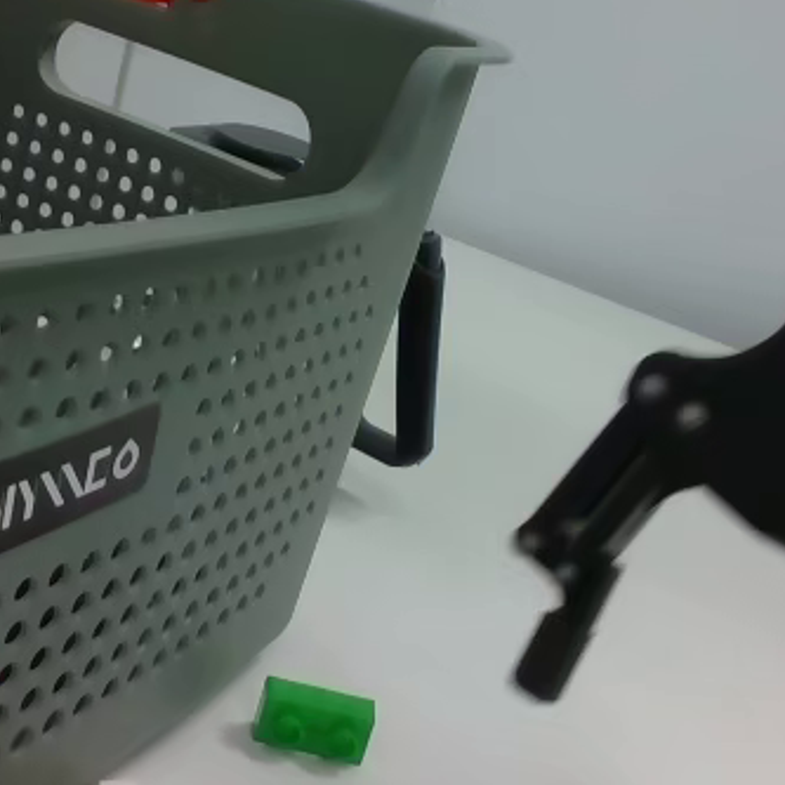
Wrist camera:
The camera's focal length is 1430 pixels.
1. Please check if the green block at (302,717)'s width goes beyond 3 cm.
No.
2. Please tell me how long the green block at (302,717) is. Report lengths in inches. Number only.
1.3
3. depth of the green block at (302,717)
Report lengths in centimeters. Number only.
39.6
